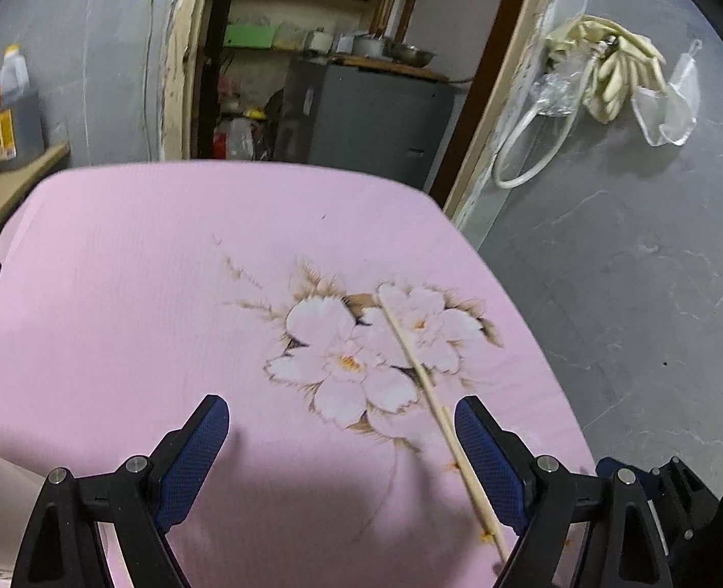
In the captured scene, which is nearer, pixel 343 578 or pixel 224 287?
pixel 343 578

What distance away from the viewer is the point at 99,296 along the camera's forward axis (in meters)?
0.17

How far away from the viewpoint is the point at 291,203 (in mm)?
296

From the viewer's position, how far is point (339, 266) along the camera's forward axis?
0.858 feet

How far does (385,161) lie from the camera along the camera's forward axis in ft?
3.45

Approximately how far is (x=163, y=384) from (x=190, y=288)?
0.255ft

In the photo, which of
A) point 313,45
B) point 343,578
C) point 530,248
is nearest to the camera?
point 343,578

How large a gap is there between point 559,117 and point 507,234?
37.1 centimetres

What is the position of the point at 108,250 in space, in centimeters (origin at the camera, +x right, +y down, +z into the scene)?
(-19.9, -3.9, 18.8)

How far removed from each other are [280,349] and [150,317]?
0.09m

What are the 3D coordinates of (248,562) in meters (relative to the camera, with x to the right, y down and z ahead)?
(-0.049, 0.120, 0.095)

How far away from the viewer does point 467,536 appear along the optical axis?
124 millimetres

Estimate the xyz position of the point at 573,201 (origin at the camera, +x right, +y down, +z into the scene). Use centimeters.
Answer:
(50.0, -22.4, 59.2)

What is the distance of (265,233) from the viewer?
0.860 ft

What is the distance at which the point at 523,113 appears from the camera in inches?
23.67

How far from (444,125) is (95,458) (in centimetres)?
123.8

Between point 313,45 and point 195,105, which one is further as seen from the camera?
point 313,45

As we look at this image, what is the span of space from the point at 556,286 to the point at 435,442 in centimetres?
66.7

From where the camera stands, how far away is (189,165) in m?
0.27

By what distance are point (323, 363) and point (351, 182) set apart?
0.769 feet

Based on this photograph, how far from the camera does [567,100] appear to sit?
452 mm

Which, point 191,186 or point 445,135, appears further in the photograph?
point 445,135

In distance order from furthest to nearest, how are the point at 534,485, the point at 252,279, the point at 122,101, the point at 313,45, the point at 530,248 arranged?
the point at 313,45, the point at 530,248, the point at 122,101, the point at 252,279, the point at 534,485
